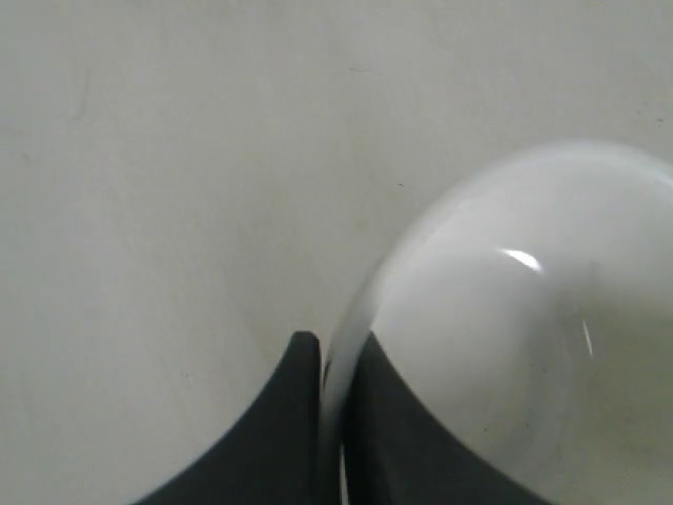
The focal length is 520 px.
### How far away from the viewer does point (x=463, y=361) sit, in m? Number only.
0.150

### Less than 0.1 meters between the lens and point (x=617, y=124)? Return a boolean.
false

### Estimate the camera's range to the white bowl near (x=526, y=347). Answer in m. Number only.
0.155

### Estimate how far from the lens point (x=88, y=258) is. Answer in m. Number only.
0.245

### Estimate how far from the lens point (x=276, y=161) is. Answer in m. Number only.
0.276

